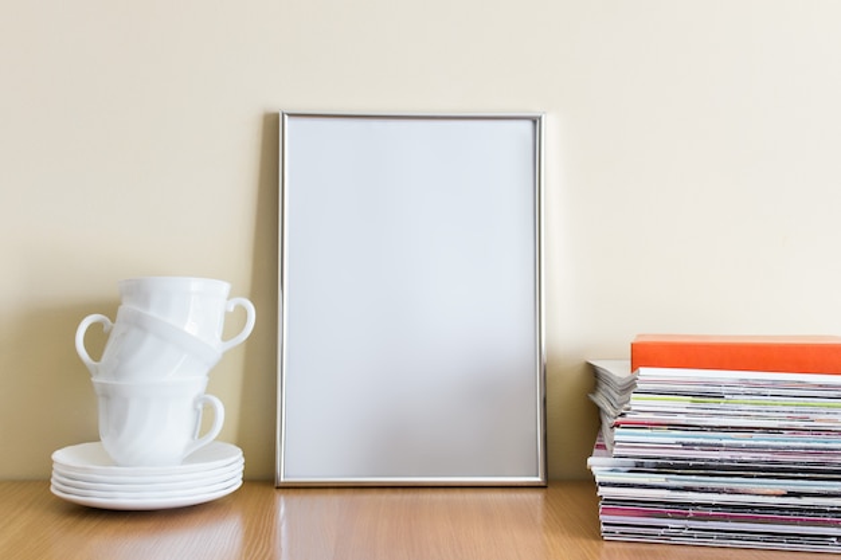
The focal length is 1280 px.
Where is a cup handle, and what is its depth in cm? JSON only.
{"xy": [212, 427], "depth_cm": 101.0}
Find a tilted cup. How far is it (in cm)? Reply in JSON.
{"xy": [145, 348], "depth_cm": 98.7}
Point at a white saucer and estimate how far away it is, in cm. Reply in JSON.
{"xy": [147, 501], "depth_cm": 96.1}
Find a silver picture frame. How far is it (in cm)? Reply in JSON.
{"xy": [410, 300], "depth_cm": 108.7}
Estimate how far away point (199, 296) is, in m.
1.00
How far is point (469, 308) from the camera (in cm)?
108.8
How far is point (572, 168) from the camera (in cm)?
111.0
